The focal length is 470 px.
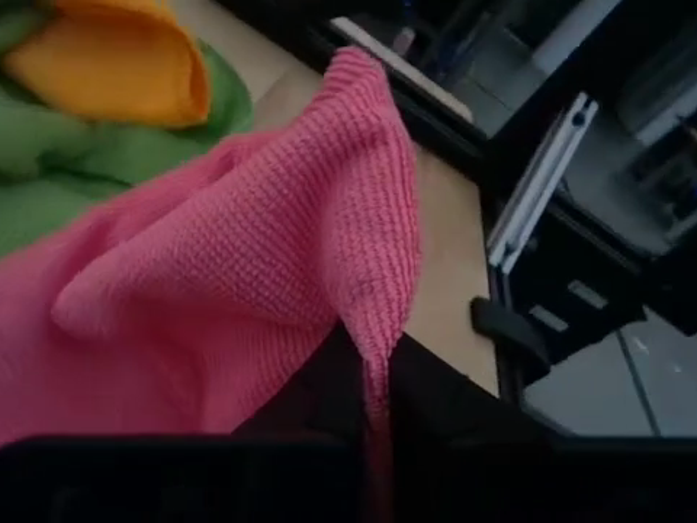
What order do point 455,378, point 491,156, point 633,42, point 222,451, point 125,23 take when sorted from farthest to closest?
1. point 491,156
2. point 633,42
3. point 125,23
4. point 455,378
5. point 222,451

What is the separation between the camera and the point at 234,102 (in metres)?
0.226

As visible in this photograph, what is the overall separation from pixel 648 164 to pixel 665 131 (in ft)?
0.880

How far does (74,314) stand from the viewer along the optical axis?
119mm

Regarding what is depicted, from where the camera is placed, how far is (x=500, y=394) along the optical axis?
26.2cm

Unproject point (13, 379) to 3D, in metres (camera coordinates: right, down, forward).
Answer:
(-0.087, 0.031, 0.116)

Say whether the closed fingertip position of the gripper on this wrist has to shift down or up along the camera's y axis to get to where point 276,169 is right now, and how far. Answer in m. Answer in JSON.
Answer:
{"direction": "up", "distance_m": 0.040}

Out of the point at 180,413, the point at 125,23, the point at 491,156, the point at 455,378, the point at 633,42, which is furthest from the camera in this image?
the point at 491,156

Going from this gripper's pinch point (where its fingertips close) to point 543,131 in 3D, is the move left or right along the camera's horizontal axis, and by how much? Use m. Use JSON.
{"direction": "right", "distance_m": 0.155}

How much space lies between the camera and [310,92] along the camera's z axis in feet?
1.186

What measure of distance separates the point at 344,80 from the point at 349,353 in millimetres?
61

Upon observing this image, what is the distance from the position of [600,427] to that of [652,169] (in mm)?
2774

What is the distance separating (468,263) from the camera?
0.333 meters

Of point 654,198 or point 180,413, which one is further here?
point 654,198

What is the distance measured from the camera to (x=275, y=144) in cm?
10.4

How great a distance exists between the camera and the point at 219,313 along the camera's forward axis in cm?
11.4

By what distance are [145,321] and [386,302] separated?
0.219 feet

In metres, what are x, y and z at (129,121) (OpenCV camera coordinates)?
(-0.076, -0.049, 0.160)

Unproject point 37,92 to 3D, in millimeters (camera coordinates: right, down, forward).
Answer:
(-110, -60, 160)

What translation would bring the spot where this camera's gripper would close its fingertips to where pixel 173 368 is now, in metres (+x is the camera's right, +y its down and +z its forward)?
(-0.054, 0.010, 0.018)

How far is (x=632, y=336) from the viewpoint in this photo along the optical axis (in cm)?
249.5

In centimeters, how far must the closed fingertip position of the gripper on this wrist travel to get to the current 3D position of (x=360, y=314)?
1.9

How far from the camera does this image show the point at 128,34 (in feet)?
0.517

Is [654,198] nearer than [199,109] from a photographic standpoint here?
No

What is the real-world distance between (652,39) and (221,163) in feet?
1.156

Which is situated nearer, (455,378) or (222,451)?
(222,451)

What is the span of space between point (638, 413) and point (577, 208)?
2072 millimetres
